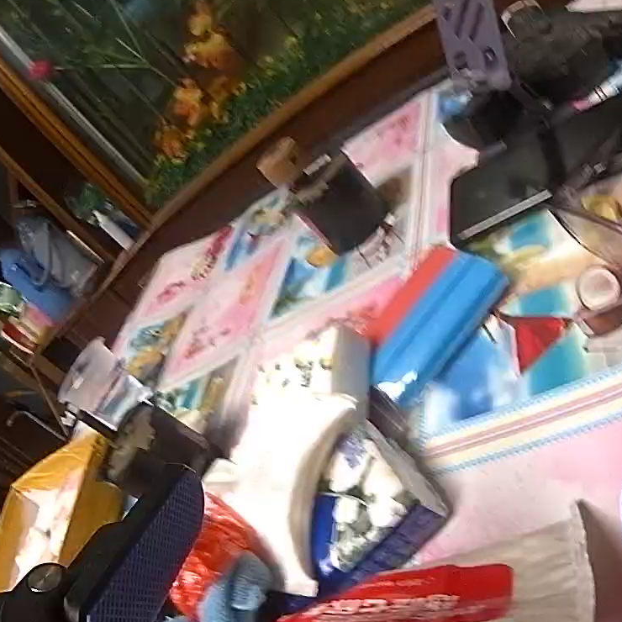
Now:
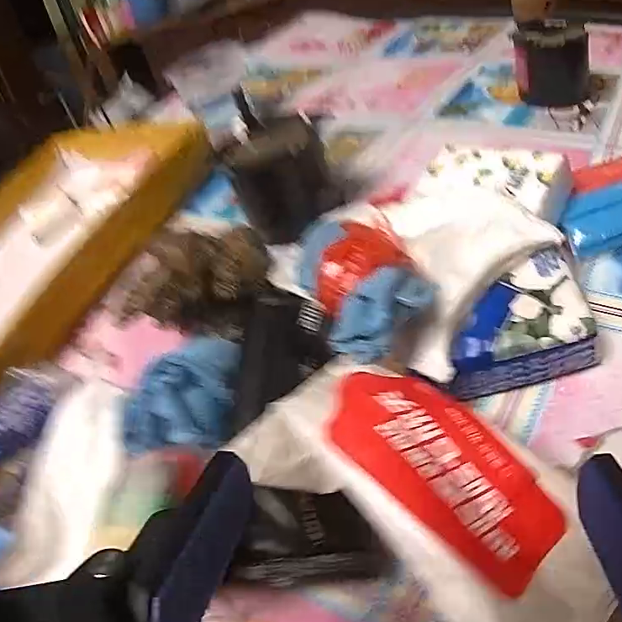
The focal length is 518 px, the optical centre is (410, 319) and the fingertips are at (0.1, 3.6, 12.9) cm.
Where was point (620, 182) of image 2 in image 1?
[415, 303]
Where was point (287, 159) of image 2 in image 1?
[143, 454]
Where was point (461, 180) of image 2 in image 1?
[274, 398]
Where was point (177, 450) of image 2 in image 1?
out of view
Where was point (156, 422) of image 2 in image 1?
out of view
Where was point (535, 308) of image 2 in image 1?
[353, 508]
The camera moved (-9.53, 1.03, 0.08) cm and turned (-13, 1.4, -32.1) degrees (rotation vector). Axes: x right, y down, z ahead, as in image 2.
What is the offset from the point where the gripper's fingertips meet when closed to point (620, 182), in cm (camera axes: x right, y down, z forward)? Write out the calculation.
Same point in image 1: (415, 303)
Lens distortion: too large to triangulate
Depth by eye ≈ 25.0 cm
Right of the camera ≈ 11.1 cm
Down from the camera ≈ -7.2 cm
Offset = (right, down, depth) - fingertips = (11.1, -7.2, 25.0) - (0.1, 3.6, 12.9) = (11.0, -10.8, 12.1) cm
Would closing now pinch that exact spot? no
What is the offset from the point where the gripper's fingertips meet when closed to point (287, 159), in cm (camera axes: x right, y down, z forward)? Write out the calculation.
Same point in image 1: (143, 454)
Lens distortion: too large to triangulate
Depth by eye ≈ 25.7 cm
Right of the camera ≈ -6.5 cm
Down from the camera ≈ -8.4 cm
Offset = (right, down, depth) - fingertips = (-6.5, -8.4, 25.7) - (0.1, 3.6, 12.9) = (-6.6, -12.0, 12.8) cm
Would closing now pinch that exact spot? no
